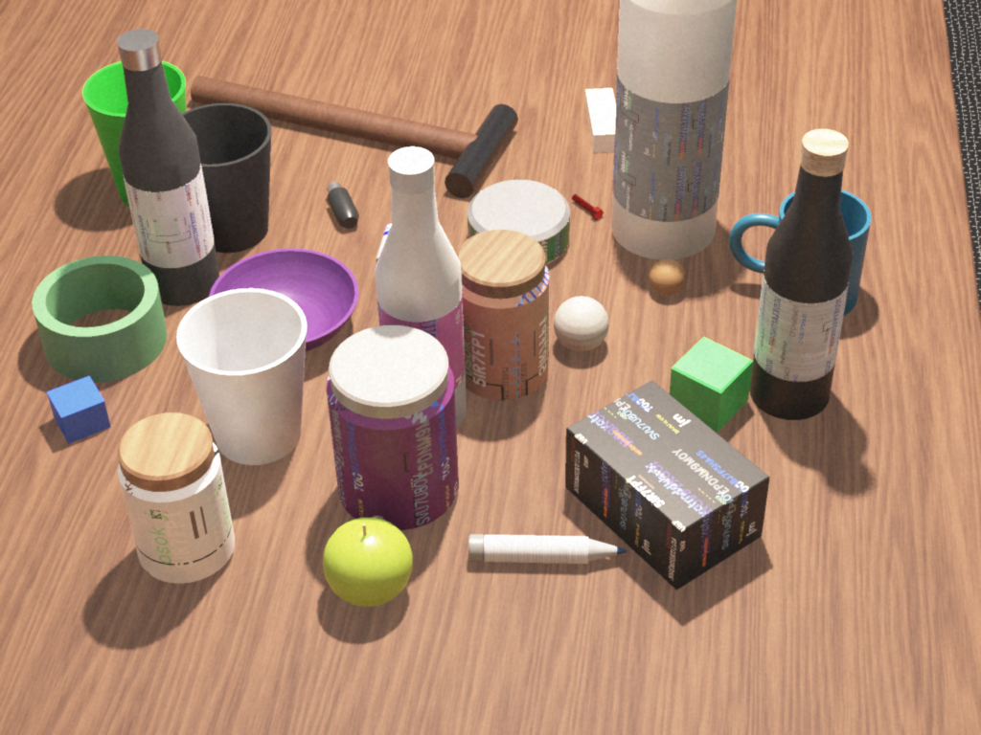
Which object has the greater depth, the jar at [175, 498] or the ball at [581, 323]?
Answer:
ball
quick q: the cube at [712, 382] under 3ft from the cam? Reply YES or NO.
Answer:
NO.
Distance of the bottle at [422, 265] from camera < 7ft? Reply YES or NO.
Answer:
YES.
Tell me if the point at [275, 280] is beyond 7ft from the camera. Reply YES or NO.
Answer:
NO.
